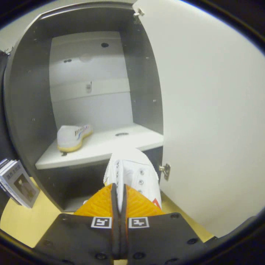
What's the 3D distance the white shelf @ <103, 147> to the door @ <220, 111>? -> about 27.1 centimetres
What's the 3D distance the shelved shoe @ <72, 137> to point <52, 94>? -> about 28.6 centimetres
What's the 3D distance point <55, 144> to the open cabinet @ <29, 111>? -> about 15.8 centimetres
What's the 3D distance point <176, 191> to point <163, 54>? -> about 40.3 centimetres
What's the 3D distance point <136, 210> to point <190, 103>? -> about 21.2 centimetres
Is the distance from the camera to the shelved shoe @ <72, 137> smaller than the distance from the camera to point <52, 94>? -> yep
